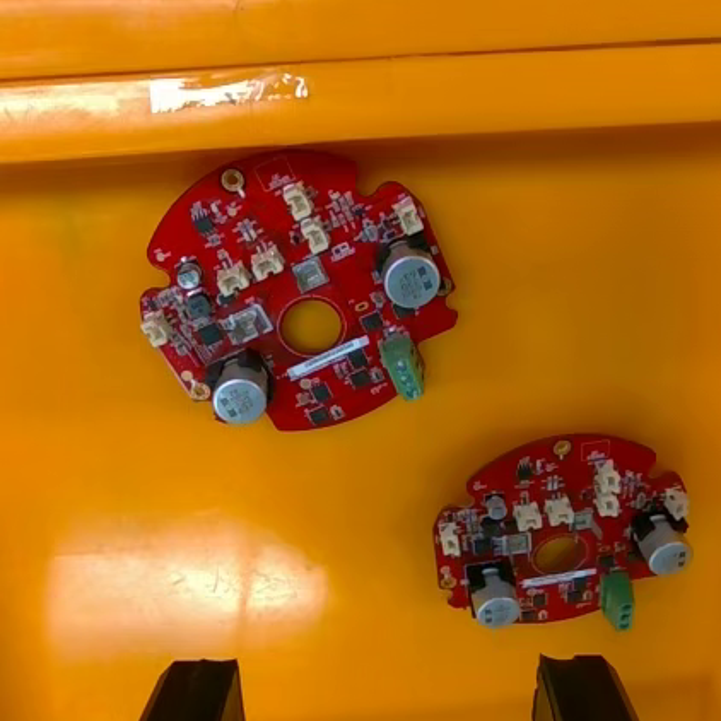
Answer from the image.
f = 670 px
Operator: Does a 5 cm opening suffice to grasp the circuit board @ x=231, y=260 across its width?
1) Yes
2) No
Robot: 2)
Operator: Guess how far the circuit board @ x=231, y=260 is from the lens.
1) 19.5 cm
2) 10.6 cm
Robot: 1)
